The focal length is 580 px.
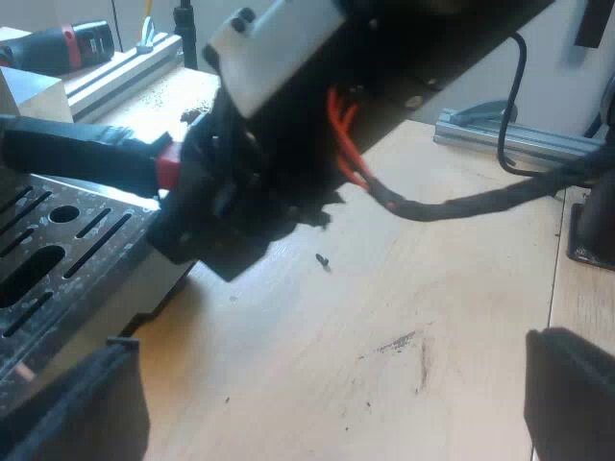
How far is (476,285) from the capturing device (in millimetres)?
441

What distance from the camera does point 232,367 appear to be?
14.59 inches

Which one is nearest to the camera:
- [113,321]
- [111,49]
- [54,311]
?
[54,311]

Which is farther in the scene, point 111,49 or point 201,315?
point 111,49

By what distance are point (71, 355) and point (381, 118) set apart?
21.3cm

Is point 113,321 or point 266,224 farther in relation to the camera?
point 113,321

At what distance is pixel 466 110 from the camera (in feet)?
2.022

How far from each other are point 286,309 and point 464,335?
0.407ft

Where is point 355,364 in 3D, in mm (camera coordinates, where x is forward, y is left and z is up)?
(378, -26, -77)

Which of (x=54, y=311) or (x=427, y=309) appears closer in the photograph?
(x=54, y=311)

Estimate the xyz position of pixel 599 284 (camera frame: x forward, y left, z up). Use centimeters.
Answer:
(45.0, -21.7, -3.0)

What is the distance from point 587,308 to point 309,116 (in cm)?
29.9

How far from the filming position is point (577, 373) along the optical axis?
0.098 metres

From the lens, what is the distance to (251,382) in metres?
0.362

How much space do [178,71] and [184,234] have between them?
0.485 meters

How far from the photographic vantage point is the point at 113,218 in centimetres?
38.6

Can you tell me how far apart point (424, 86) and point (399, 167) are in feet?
1.119

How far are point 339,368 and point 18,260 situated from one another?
0.680 ft

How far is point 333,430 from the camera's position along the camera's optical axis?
0.340m

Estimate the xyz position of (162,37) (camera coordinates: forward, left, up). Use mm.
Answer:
(702, 182, 248)

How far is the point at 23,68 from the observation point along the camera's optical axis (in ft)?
2.063

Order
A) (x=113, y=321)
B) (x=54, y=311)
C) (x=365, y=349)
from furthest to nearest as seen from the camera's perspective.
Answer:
(x=365, y=349), (x=113, y=321), (x=54, y=311)

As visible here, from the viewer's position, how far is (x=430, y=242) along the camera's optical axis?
47.8 cm
